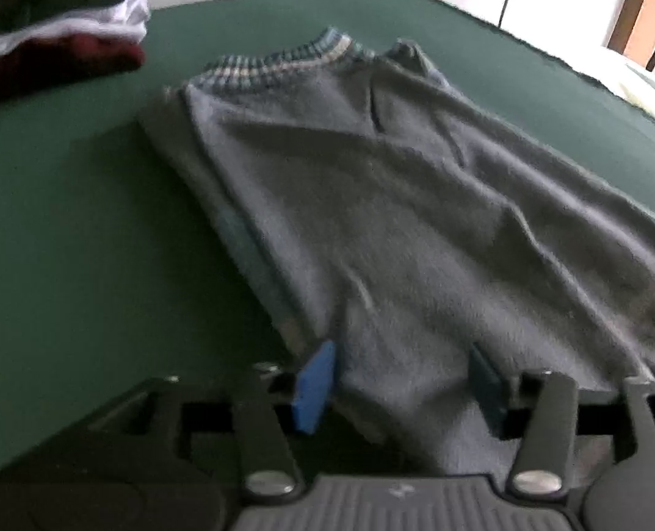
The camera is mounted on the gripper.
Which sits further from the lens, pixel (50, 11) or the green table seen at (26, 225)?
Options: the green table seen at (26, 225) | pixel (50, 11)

pixel (50, 11)

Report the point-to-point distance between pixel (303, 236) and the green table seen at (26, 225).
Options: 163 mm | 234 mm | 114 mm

163 mm

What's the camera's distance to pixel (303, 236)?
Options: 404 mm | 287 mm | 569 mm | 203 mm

203 mm

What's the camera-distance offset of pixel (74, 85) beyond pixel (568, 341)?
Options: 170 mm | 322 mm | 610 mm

170 mm

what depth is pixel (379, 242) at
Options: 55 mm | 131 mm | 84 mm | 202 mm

202 mm

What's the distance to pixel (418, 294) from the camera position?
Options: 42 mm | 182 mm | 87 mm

182 mm

